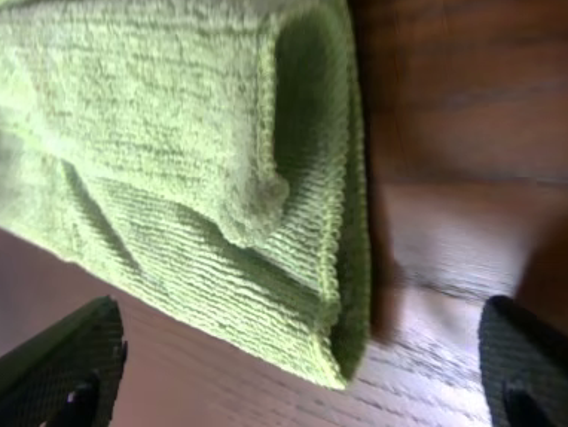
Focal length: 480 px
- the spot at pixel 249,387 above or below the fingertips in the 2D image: Below.
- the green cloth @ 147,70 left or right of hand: Left.
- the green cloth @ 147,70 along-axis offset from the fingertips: 7.0 cm.
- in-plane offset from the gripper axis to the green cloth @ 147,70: Left 4.4 cm / up 3.5 cm.
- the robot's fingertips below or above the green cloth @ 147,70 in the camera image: Below.
